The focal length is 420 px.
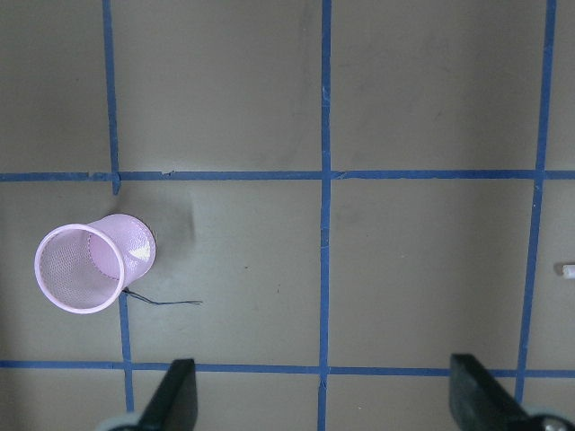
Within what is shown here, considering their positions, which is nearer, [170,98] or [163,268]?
[170,98]

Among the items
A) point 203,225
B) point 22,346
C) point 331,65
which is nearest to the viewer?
point 331,65

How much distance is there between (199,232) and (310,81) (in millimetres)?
217

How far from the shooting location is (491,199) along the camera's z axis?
47.5 cm

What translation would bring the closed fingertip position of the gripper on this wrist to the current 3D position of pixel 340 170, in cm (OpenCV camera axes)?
(4.7, -11.0, 31.9)

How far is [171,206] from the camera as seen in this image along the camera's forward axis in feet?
1.622

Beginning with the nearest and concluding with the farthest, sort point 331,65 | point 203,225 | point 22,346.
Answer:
point 331,65 < point 203,225 < point 22,346

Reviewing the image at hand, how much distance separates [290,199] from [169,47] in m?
0.218

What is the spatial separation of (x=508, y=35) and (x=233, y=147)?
32.4 centimetres

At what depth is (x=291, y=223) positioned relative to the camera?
491 mm

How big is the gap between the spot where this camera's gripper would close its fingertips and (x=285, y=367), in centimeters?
38.2

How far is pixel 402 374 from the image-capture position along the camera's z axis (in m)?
0.512

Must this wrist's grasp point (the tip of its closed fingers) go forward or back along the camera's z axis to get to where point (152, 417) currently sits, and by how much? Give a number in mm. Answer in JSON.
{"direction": "back", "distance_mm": 50}

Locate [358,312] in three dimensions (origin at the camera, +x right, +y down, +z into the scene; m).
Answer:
(0.084, 0.116, 0.503)

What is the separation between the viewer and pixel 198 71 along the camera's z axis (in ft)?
1.540

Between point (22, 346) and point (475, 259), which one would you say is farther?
point (22, 346)

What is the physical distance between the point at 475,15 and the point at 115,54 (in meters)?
0.398

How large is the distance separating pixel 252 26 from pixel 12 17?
275 mm

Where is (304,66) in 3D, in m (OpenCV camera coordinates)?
(0.016, -0.165, 0.463)

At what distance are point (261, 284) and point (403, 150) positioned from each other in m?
0.228

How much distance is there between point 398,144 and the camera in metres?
0.471

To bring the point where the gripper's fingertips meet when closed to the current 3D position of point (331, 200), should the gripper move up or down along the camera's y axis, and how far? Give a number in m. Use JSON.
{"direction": "up", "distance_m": 0.075}

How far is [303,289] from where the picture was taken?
1.648 ft

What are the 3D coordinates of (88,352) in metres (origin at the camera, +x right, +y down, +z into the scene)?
(-0.254, 0.174, 0.528)

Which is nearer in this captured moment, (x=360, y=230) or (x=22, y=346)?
(x=360, y=230)

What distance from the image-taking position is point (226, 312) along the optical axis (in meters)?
0.511

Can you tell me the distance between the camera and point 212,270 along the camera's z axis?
1.654 feet
